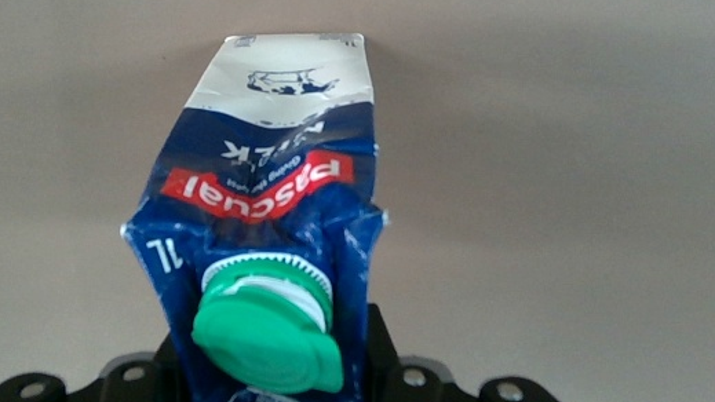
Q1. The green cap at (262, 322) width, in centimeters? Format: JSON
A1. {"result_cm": 2.9}

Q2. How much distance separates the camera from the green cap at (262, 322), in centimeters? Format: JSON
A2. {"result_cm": 11.0}

